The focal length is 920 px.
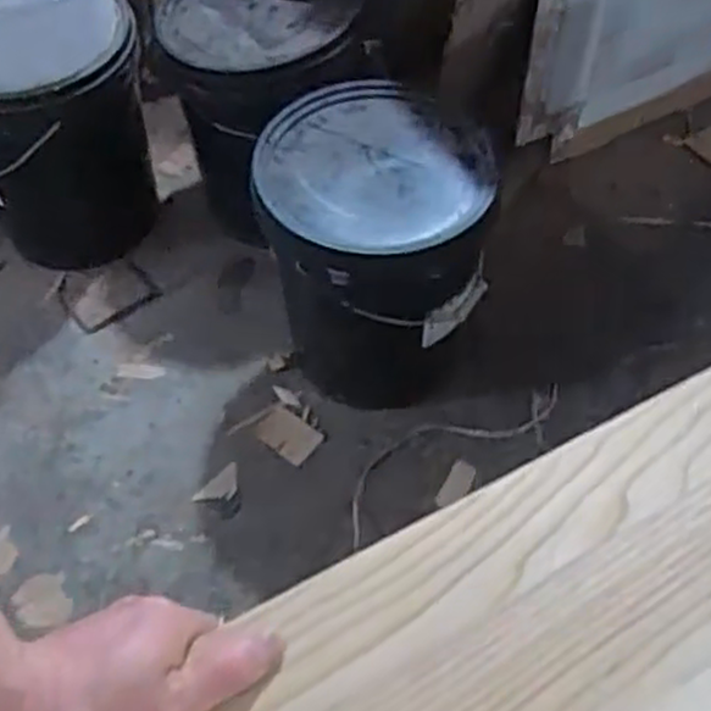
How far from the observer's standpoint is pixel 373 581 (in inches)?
20.54

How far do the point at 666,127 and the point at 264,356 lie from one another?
894 millimetres

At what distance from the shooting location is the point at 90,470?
56.13 inches

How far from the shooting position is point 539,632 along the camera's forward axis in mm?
504

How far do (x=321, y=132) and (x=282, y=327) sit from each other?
1.278ft

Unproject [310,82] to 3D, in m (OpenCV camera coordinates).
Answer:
(-0.063, -0.385, 1.262)

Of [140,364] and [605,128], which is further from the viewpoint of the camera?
[605,128]

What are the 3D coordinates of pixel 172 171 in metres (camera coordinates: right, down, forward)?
(-0.337, -0.342, 1.681)

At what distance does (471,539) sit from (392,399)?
0.897 metres

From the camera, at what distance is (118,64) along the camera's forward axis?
128.7 centimetres

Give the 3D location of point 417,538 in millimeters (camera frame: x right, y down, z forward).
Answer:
(35, 100, 535)

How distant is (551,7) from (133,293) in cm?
81.8

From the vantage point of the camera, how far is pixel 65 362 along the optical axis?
1.503 m

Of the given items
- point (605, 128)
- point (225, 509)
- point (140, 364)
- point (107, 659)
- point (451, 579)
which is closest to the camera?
point (107, 659)

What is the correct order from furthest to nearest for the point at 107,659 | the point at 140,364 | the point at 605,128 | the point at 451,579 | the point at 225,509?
the point at 605,128, the point at 140,364, the point at 225,509, the point at 451,579, the point at 107,659

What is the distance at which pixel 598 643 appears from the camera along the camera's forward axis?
501mm

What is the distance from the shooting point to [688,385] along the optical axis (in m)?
0.579

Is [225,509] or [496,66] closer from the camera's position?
[225,509]

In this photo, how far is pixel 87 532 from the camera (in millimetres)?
1346

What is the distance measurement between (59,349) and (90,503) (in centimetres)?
27.5

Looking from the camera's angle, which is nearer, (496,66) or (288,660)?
(288,660)

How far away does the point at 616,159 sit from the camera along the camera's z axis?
1645 millimetres

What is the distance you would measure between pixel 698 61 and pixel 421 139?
2.252 feet
